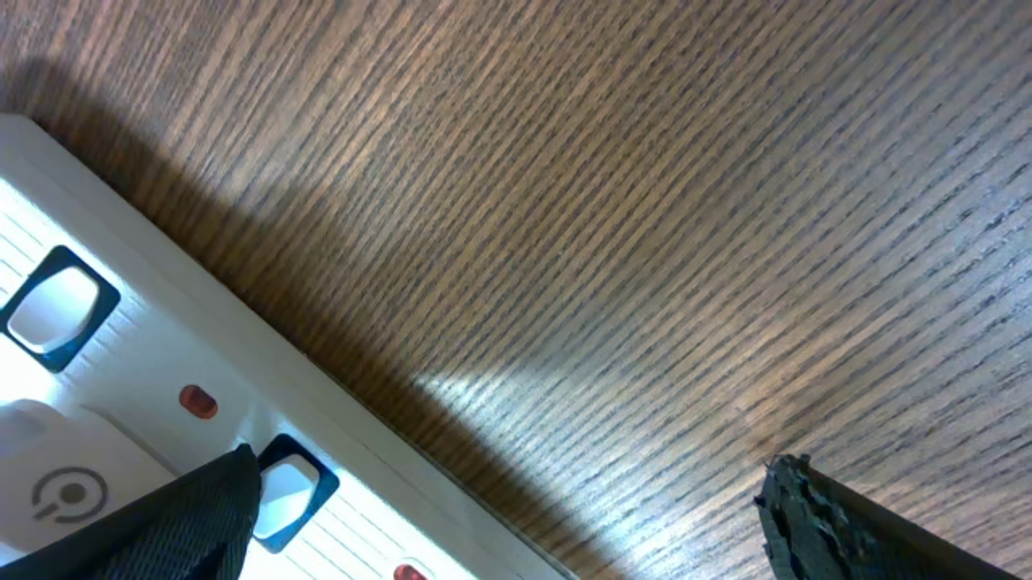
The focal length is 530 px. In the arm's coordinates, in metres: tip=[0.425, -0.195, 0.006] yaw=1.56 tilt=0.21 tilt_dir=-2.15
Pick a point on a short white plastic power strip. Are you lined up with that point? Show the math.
Short white plastic power strip: at (181, 337)
Going straight down, the gripper lands at: (526, 421)
Offset right in the picture ≈ -0.064 m
Offset up in the picture ≈ 0.023 m
Picture right, in the arm's axes = (cos(yaw), sin(yaw)) = (cos(1.56), sin(1.56)) = (0.011, 1.000)
Picture up, in the arm's axes = (-sin(yaw), cos(yaw)) = (-1.000, 0.011)
Move = offset right × picture right + offset up × picture up = -0.064 × (0.011, 1.000) + 0.023 × (-1.000, 0.011) = (-0.024, -0.064) m
Target = tip + move = (0.425, -0.195) + (-0.024, -0.064) = (0.401, -0.259) m
Length of the move = √((-0.024)² + (-0.064)²) = 0.068 m
Lined up (within 0.02 m)? 0.068 ≥ 0.02, so no
